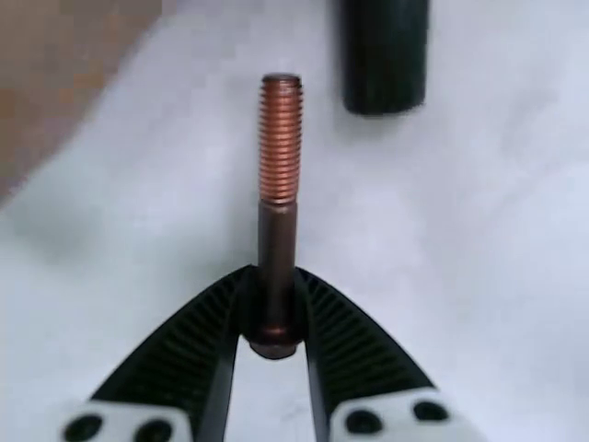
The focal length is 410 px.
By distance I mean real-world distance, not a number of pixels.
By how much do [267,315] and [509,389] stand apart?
125 mm

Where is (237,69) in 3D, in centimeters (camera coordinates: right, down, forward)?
(-1.5, -3.9, 10.8)

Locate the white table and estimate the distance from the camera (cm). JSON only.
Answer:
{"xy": [479, 276], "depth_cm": 14.7}

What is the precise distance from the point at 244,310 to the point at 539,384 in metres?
0.142

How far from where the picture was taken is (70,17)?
0.328ft

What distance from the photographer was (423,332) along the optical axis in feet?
0.521

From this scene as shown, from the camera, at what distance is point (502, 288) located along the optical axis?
0.151 meters

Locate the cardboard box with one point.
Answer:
(55, 74)

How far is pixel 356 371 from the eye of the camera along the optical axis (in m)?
0.090

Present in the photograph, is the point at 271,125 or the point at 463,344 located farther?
the point at 463,344

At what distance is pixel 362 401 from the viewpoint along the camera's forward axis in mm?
80

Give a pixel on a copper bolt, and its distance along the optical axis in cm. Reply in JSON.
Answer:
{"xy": [279, 212], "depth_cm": 11.2}

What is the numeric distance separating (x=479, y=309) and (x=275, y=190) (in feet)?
0.314

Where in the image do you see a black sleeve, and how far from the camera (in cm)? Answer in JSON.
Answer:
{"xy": [385, 55], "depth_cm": 10.1}

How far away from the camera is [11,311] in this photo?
13.9 centimetres

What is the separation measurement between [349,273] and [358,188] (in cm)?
3.2

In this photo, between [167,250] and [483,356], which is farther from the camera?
[483,356]

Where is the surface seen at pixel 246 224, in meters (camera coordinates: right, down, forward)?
(-0.015, 0.001, 0.129)

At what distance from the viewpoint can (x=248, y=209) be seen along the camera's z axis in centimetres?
12.7

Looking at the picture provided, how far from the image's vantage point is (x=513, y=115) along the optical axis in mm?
119
